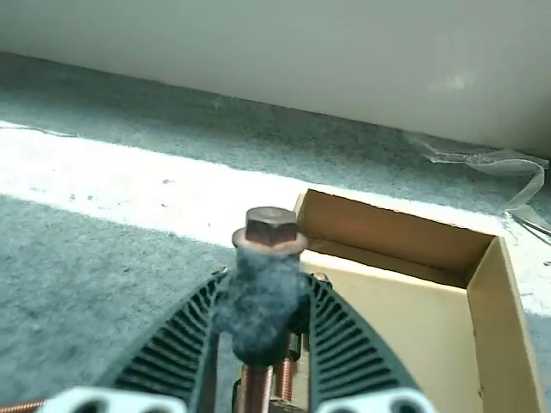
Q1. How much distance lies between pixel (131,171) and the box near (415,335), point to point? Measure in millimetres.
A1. 270 millimetres

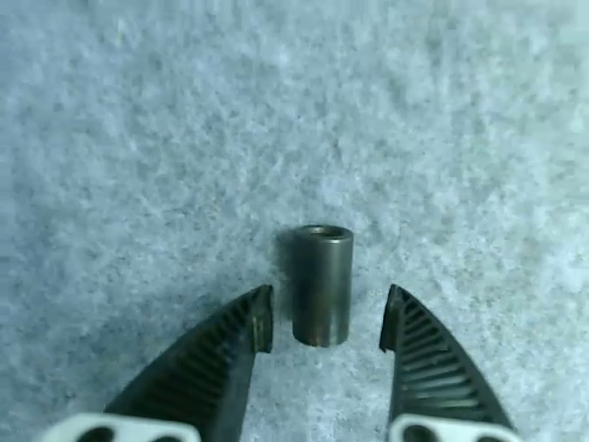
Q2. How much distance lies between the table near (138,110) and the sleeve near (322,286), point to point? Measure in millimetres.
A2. 74 millimetres

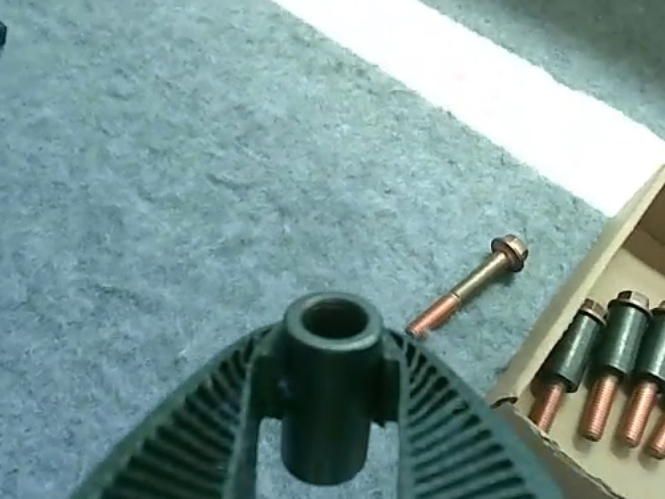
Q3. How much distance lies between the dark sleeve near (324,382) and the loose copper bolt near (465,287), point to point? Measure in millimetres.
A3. 190 millimetres

